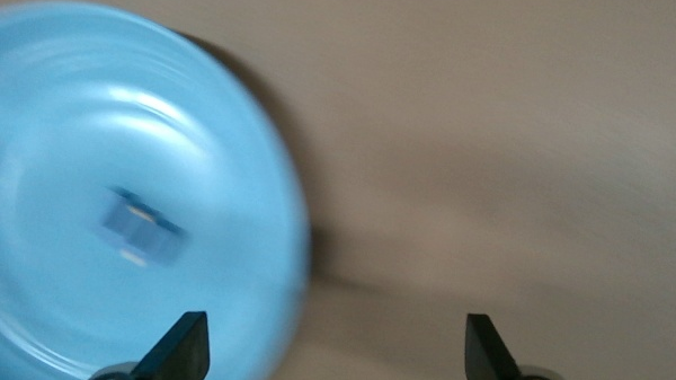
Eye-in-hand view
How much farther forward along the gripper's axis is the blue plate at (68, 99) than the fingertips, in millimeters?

52 mm forward.

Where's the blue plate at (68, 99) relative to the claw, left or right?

Should be left.

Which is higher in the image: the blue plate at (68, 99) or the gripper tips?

The blue plate at (68, 99) is higher in the image.

